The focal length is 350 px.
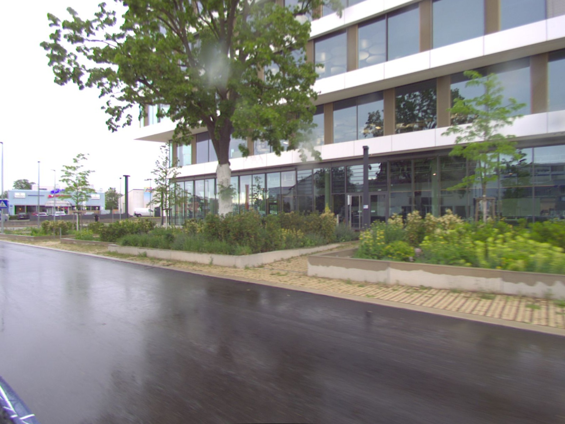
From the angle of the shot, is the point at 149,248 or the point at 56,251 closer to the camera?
the point at 149,248

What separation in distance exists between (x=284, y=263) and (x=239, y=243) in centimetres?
153

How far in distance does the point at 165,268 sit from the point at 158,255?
6.55 feet

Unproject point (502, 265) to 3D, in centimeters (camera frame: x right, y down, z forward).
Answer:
(404, 96, 653)

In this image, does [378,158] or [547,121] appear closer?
[547,121]

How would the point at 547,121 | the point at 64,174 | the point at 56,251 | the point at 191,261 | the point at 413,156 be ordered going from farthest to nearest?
1. the point at 64,174
2. the point at 413,156
3. the point at 547,121
4. the point at 56,251
5. the point at 191,261

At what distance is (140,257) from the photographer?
499 inches

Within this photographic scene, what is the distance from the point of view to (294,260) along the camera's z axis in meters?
11.5

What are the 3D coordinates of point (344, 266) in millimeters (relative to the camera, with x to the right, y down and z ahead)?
(1394, 1204, 7971)

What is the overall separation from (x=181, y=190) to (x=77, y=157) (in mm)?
11511

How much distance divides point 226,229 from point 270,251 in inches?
71.6

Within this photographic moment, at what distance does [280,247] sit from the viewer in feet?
38.0

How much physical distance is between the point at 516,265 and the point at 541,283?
46 cm

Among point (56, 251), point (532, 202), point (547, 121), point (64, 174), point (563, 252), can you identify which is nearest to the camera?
point (563, 252)

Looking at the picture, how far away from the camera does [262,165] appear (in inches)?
1181

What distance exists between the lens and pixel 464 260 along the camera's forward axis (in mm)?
7185

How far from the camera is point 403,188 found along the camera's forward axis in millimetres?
58008

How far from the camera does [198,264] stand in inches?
422

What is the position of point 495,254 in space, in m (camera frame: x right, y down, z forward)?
(4.08, 0.80, 6.81)

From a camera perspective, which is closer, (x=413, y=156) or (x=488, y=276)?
(x=488, y=276)

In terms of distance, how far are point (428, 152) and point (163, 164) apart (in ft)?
56.2

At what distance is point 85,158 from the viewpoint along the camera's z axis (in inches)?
1119

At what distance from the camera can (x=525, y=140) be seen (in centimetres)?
1964
